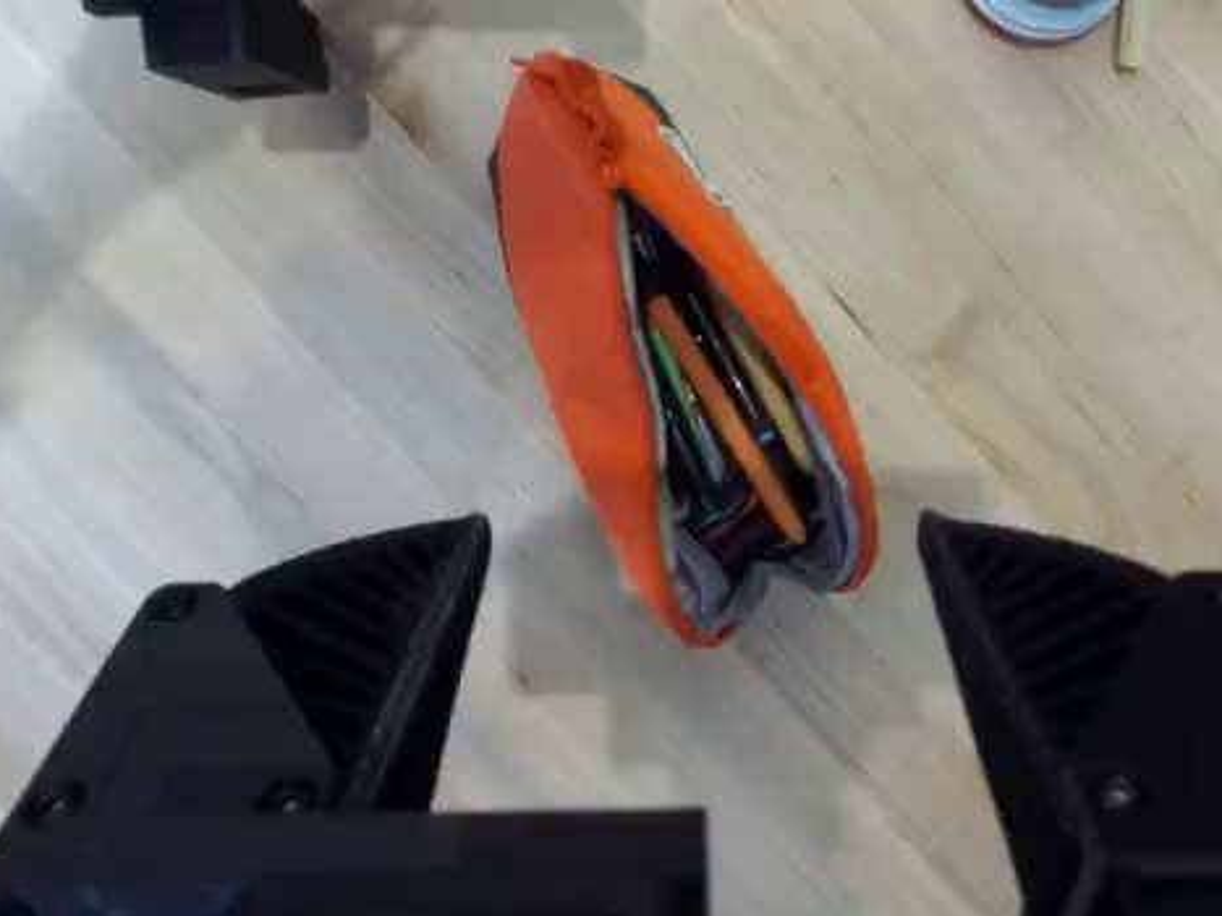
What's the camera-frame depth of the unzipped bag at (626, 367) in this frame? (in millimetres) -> 327 mm.
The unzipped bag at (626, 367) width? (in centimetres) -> 9.5 cm.
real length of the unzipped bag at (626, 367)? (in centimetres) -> 21.3 cm.
